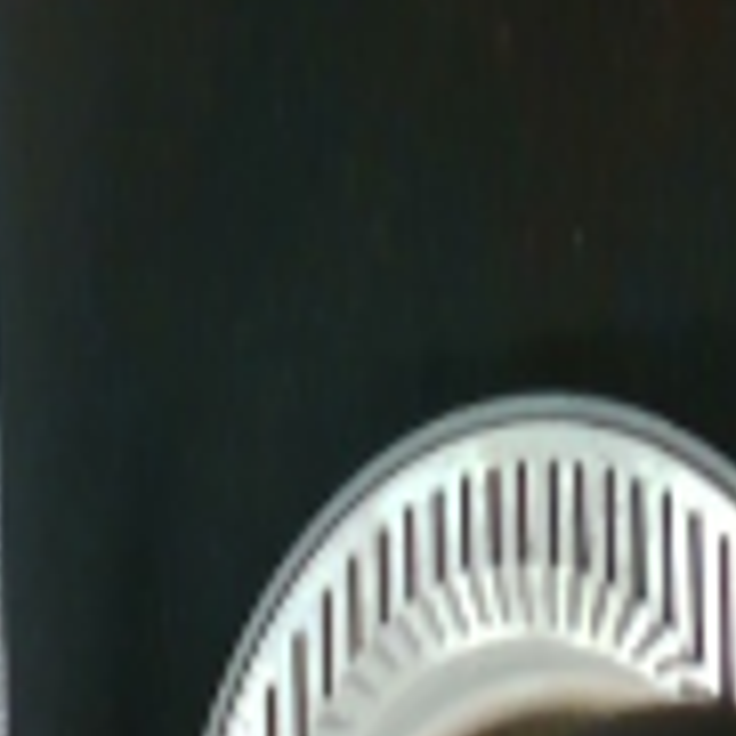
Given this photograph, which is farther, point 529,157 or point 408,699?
point 529,157

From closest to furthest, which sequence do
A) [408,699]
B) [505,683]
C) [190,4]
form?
[505,683] < [408,699] < [190,4]

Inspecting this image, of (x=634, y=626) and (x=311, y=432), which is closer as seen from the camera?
(x=634, y=626)

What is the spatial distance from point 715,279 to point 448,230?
57mm

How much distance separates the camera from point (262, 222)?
0.42 meters

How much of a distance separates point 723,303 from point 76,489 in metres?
0.14

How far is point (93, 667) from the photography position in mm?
423

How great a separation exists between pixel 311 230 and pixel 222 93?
0.090ft

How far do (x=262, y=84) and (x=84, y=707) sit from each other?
95mm

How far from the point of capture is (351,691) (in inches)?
15.49

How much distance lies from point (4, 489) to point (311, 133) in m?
0.08

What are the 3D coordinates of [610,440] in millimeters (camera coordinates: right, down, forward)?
(49, 10, 399)

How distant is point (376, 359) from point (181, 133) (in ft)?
0.17

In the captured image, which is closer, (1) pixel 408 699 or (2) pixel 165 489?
(1) pixel 408 699

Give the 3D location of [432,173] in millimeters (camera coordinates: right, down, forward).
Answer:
(14, -28, 422)

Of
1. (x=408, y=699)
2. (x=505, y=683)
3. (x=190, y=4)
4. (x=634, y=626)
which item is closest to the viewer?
(x=505, y=683)

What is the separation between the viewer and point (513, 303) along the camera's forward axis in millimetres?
423

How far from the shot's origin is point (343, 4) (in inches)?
16.61

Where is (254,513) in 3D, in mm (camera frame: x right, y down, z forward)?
(-24, 21, 423)

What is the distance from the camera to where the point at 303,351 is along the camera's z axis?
1.386 feet

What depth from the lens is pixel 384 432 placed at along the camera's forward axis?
1.387ft

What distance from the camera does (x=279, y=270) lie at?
1.386 feet

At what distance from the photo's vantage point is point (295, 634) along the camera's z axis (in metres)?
0.40
